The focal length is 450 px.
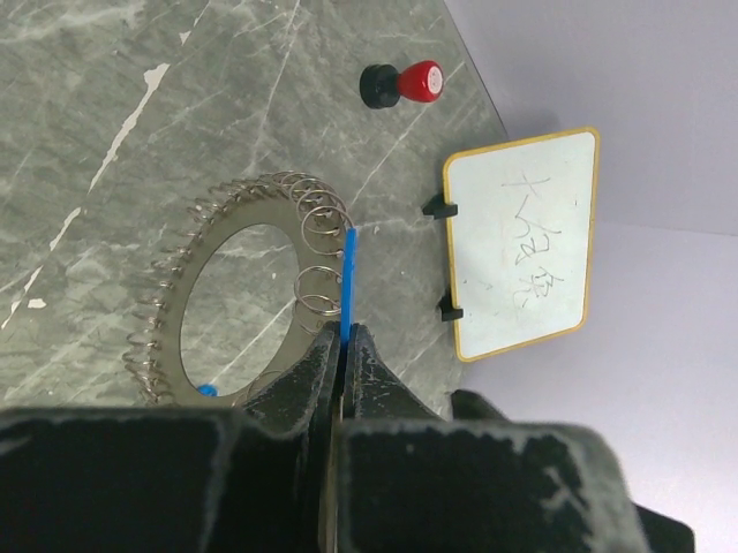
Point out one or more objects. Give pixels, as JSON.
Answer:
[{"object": "keyring", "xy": [177, 289]}, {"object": "small blue key", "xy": [347, 278]}]

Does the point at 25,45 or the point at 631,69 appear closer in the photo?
the point at 25,45

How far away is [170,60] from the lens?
0.996 ft

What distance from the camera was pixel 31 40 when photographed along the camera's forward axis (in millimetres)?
248

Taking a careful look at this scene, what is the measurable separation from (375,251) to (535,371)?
1.300ft

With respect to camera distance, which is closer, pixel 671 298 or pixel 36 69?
pixel 36 69

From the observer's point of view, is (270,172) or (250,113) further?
(270,172)

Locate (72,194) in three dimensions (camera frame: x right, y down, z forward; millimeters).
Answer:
(-183, -53, 276)

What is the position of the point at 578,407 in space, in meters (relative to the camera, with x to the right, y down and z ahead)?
(0.318, 0.194, 0.679)

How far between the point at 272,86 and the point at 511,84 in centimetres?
38.5

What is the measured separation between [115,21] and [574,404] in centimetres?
71.5

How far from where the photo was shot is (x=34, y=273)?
0.883ft

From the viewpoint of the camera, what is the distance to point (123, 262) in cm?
30.7

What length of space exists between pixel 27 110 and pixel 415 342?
0.881 ft

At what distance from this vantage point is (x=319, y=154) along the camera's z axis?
41.8 cm

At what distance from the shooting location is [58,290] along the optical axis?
0.280 metres

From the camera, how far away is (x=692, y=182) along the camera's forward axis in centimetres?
61.4

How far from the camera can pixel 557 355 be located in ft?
2.385
